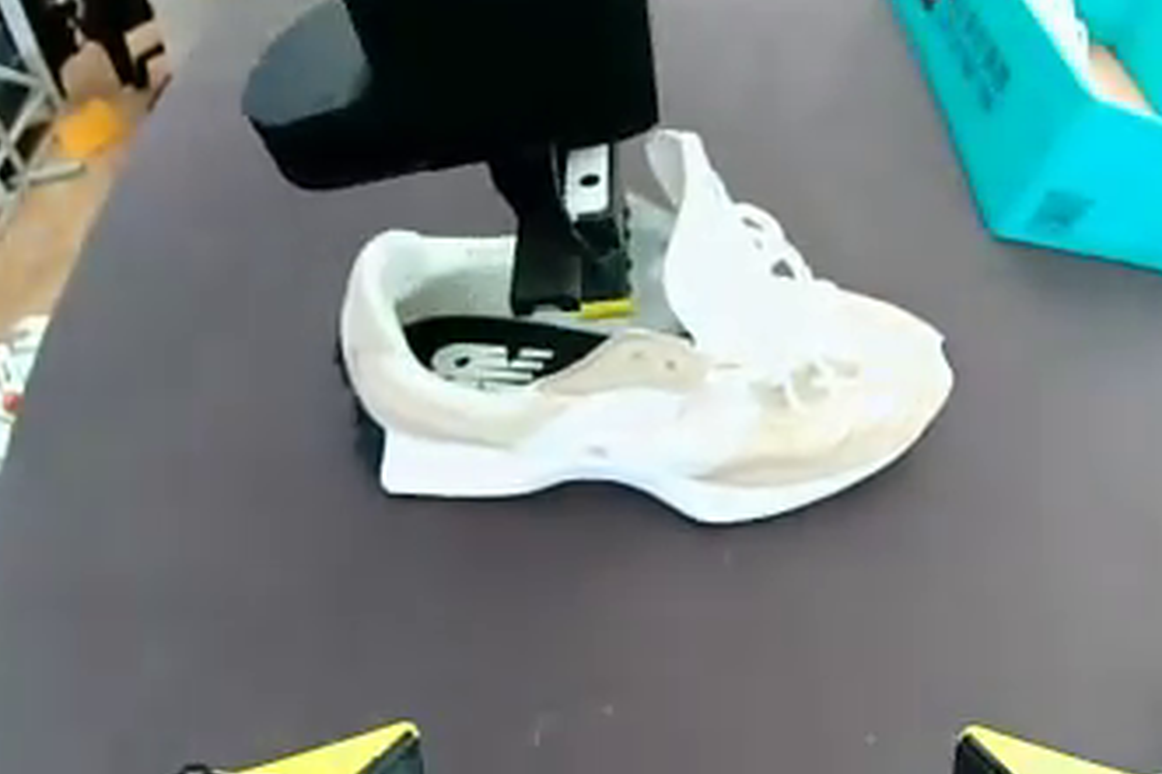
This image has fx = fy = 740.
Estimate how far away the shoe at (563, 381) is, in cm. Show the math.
True span ≈ 21.3 cm
Endpoints: (384, 448), (824, 284)
Span in the image = √((824 − 384)² + (448 − 284)²) = 470 px
Depth = focal length × true span ÷ span in the image = 740 × 21.3 ÷ 470 = 33.5 cm
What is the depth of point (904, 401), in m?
0.335
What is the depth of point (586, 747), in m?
0.305
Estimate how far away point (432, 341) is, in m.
0.323
